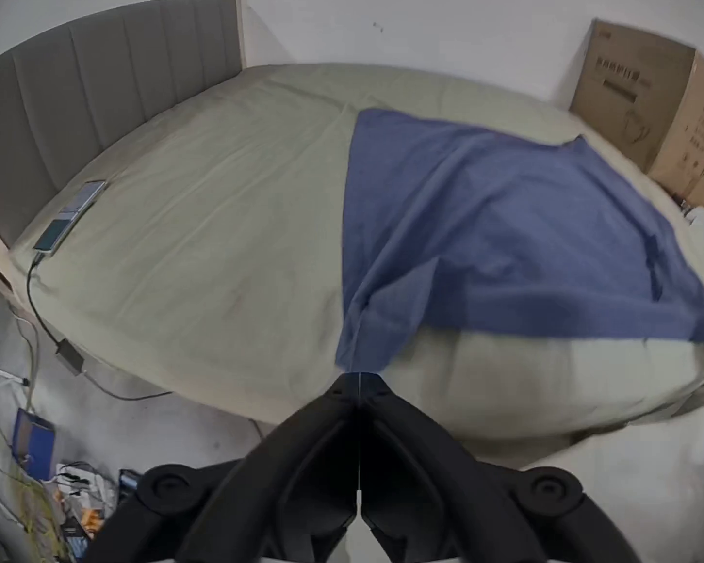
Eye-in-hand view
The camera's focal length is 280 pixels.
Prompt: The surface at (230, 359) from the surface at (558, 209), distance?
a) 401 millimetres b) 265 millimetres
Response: a)

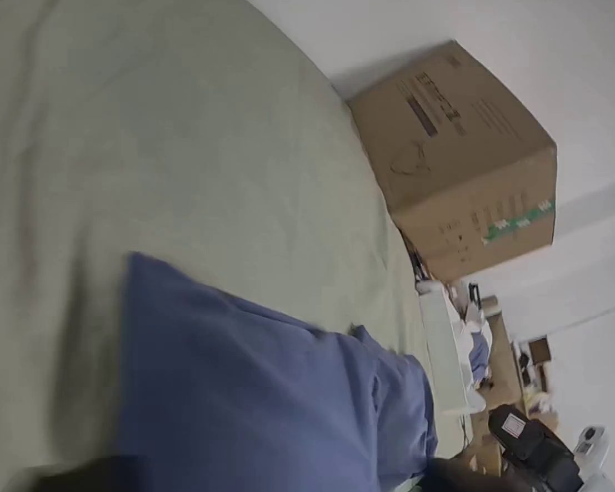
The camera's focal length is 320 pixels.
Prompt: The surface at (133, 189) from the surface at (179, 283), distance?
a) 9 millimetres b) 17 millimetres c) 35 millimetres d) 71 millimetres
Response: d)

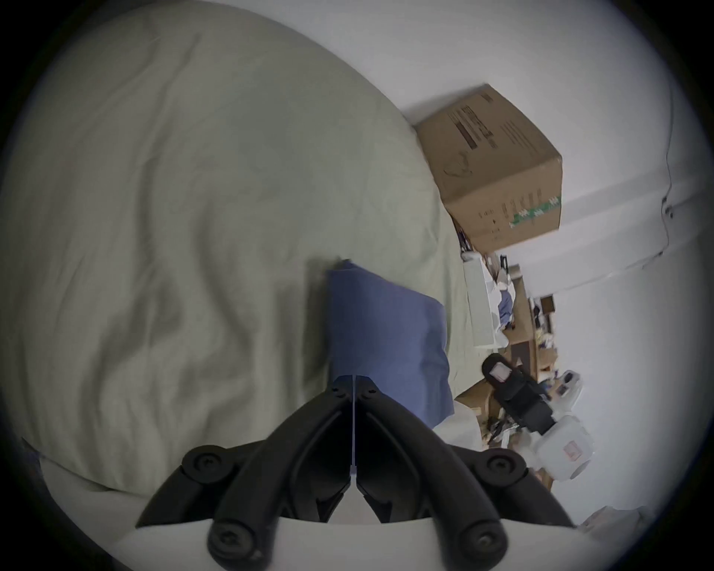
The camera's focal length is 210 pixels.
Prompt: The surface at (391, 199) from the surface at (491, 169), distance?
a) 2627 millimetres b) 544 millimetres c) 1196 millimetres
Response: b)

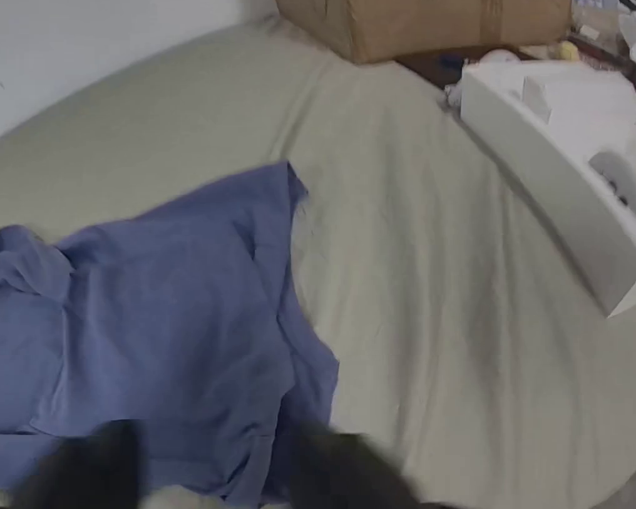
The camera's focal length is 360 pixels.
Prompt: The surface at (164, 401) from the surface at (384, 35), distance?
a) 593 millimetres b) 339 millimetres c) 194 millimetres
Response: a)

